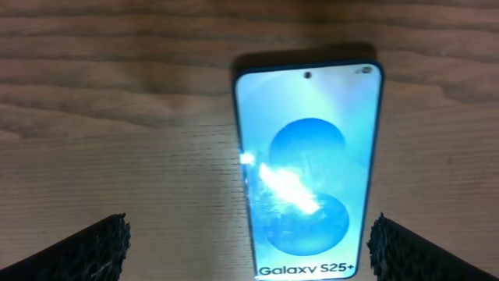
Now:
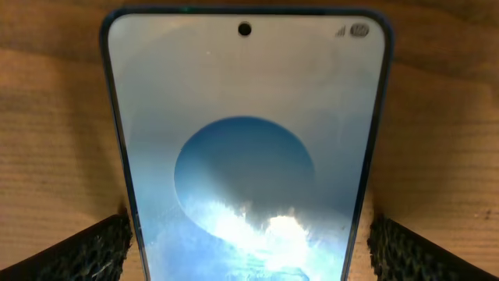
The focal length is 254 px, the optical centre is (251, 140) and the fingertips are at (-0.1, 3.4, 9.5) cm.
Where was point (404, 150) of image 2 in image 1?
[395, 127]
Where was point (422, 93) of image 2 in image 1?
[403, 94]
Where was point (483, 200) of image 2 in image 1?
[445, 152]
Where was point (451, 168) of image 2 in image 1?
[424, 135]
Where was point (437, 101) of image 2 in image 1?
[411, 98]
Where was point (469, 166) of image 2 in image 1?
[434, 133]
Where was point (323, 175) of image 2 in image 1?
[349, 141]
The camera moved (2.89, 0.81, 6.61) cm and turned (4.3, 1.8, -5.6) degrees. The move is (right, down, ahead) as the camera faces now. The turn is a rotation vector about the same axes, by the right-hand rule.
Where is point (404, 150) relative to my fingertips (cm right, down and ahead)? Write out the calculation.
In image 1: (395, 127)
Lens distortion: small, but the point shifts too little to triangulate reliably
Estimated depth ~ 8.3 cm
Right of the camera = (x - centre x) * depth / focal length = (404 - 251) * 8.3 / 254 = 5.0 cm
Down from the camera = (y - centre y) * depth / focal length = (150 - 140) * 8.3 / 254 = 0.3 cm
From the fingertips = (right, down, depth) - fingertips = (5.0, 0.3, 8.3) - (-0.1, 3.4, 9.5) = (5.1, -3.1, -1.2) cm
Would closing now pinch that exact spot? no
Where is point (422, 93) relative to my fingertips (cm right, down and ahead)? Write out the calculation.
In image 1: (403, 94)
Lens distortion: small
With the camera's turn undone = (403, 94) rotated by (-4.3, -1.8, 5.6) degrees = (394, 128)
Disparity in y = 128 - 93 = 35 px
Pixels from centre = 128 - 140 = -12 px
Depth = (focal length * move down - pixels from centre * move ahead) / disparity = (254 * 0.81 - (-12) * 6.61) / 35 = (205.74 - (-79.32)) / 35 = 285.06 / 35 = 8.1 cm
Right of the camera = (x - centre x) * depth / focal length = (422 - 251) * 8.1 / 254 = 5.5 cm
Down from the camera = (y - centre y) * depth / focal length = (93 - 140) * 8.1 / 254 = -1.5 cm
From the fingertips = (right, down, depth) - fingertips = (5.5, -1.5, 8.1) - (-0.1, 3.4, 9.5) = (5.6, -4.9, -1.4) cm
Would closing now pinch that exact spot? no
